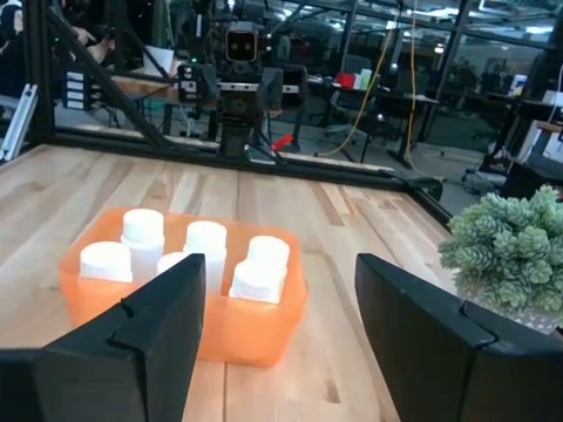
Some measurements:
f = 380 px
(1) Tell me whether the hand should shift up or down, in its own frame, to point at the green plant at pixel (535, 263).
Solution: down
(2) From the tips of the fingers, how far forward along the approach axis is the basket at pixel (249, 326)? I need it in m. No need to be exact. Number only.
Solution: 0.13
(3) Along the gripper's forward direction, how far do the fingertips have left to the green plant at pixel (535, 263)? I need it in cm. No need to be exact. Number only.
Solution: 20
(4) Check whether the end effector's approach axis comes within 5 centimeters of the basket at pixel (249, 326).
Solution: no
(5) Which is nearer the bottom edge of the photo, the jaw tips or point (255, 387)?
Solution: point (255, 387)
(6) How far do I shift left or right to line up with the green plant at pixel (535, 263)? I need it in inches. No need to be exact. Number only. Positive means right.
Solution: 9
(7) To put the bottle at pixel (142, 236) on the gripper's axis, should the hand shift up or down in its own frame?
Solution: down
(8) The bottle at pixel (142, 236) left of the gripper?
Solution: yes
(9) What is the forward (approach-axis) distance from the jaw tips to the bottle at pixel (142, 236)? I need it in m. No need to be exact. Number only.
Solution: 0.22
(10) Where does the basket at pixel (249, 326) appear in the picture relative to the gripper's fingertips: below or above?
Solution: below
